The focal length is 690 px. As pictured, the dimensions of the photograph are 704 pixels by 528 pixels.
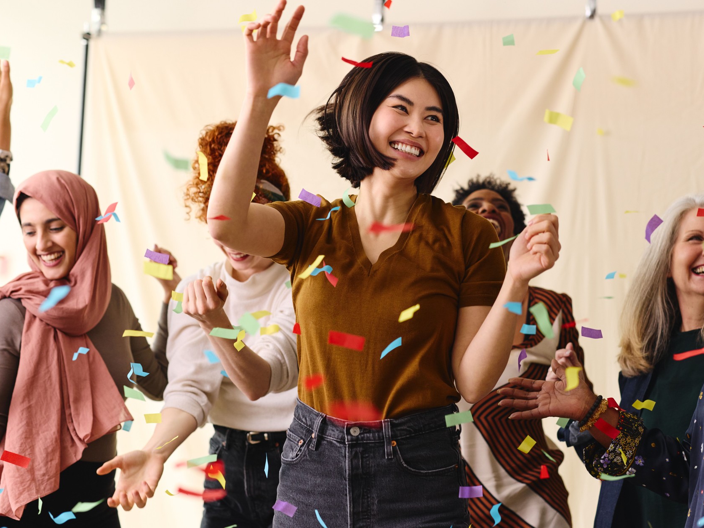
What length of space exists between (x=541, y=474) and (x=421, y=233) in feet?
3.21

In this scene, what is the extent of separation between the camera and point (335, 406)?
1.06 metres

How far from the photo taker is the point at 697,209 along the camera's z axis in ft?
5.95

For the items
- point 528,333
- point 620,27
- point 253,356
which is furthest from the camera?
point 620,27

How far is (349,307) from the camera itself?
3.43 ft

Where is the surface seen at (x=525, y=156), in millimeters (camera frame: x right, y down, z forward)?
(688, -427, 2736)

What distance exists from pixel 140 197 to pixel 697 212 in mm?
2121

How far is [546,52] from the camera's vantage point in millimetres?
2332

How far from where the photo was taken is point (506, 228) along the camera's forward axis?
7.44 ft

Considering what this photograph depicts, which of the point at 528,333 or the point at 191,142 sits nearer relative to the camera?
the point at 528,333

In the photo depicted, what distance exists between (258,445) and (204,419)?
155mm

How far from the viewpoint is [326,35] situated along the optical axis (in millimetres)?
2824

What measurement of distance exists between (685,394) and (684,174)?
125 centimetres

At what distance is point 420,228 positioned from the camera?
110 cm

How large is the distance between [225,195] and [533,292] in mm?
1293

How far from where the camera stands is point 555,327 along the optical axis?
6.40 feet

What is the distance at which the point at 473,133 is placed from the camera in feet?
9.02

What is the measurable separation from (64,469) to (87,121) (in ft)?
5.48

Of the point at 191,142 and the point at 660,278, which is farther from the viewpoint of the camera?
the point at 191,142

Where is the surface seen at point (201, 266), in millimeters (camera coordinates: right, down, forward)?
(-636, 10, 2915)

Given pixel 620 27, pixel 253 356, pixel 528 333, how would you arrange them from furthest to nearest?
1. pixel 620 27
2. pixel 528 333
3. pixel 253 356

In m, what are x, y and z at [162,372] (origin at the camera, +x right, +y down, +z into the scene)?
(-0.57, 0.33, 2.08)

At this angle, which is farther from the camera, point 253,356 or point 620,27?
point 620,27
